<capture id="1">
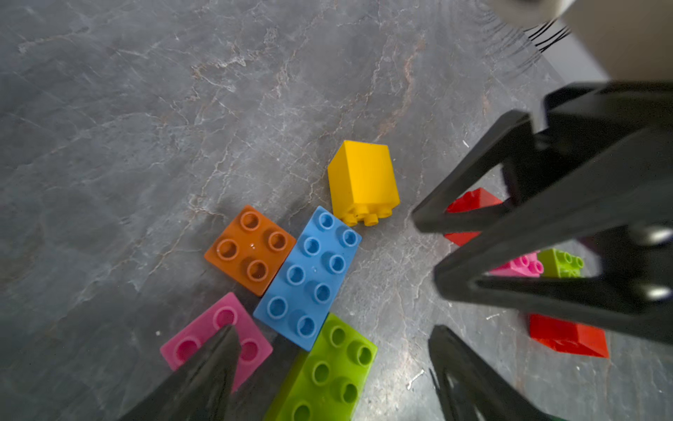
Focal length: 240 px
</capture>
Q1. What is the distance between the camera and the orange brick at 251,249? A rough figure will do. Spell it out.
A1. twelve centimetres

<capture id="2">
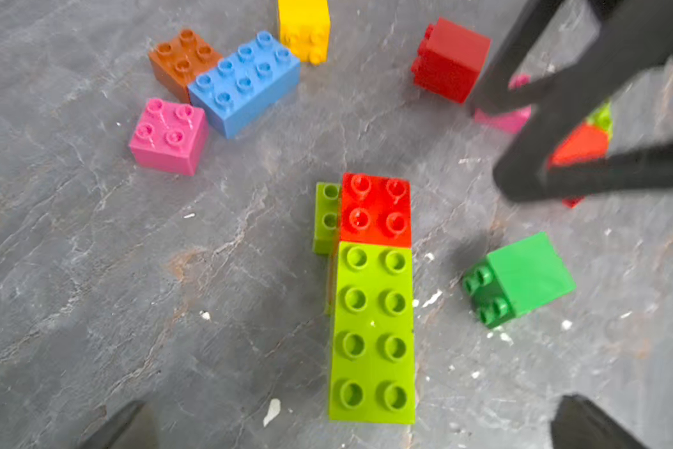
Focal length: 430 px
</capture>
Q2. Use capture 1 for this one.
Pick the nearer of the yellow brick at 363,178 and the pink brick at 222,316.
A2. the pink brick

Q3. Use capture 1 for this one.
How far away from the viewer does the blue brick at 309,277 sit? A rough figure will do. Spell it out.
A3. twelve centimetres

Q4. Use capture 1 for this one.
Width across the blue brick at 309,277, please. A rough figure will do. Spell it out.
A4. three centimetres

